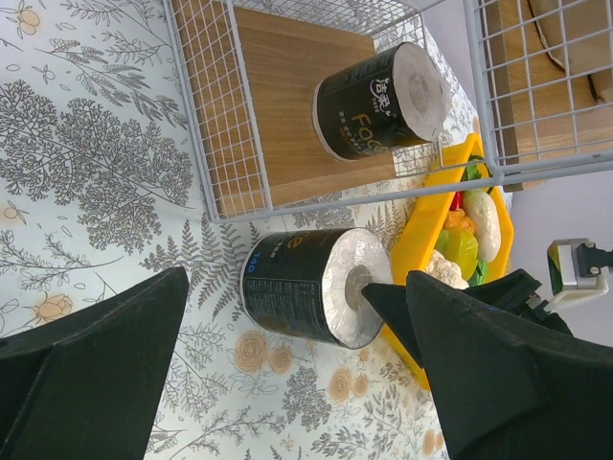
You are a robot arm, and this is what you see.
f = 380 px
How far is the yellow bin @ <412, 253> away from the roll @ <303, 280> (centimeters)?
approx. 25 cm
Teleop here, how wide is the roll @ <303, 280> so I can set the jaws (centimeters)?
approx. 11 cm
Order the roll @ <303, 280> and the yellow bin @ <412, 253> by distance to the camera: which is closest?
the roll
